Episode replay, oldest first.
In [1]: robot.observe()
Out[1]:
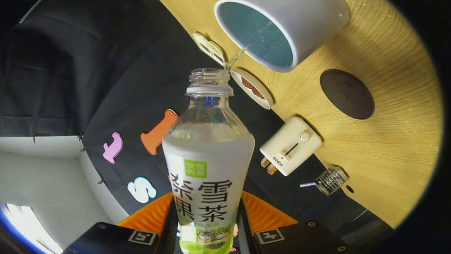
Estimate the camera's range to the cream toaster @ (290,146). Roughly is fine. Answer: approximately 0.41 m
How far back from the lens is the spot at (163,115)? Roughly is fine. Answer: approximately 0.86 m
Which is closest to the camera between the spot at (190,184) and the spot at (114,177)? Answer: the spot at (190,184)
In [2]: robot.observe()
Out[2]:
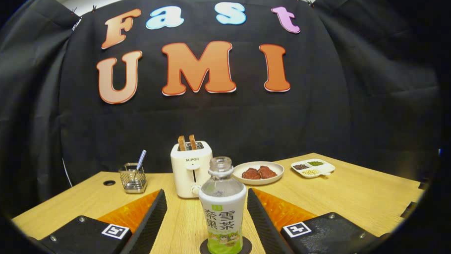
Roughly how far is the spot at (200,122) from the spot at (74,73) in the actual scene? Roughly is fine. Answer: approximately 0.85 m
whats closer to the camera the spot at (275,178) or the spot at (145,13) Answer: the spot at (275,178)
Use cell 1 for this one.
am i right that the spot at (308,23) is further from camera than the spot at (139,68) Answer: no
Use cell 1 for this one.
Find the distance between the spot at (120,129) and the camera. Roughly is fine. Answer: approximately 0.97 m
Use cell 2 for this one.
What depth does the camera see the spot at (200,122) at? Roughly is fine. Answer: approximately 0.71 m
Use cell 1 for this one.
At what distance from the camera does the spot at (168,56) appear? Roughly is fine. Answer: approximately 0.89 m
